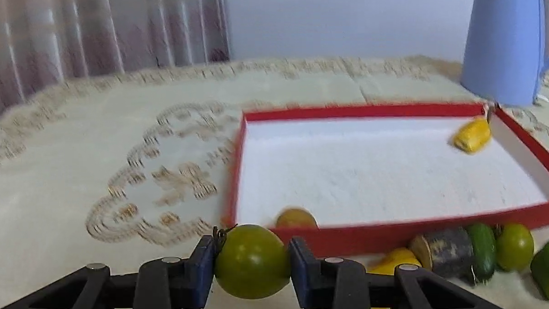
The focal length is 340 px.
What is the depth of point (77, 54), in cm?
90.3
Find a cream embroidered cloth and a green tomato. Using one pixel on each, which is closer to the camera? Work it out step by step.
Cream embroidered cloth: pixel (111, 170), depth ≈ 35.6 cm
Green tomato: pixel (253, 263), depth ≈ 12.6 cm
Comparison: 12.6 < 35.6
Closer to the camera: green tomato
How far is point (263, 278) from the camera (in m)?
0.126
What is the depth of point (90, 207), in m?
0.301
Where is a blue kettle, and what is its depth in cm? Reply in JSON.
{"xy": [507, 61], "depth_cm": 41.8}
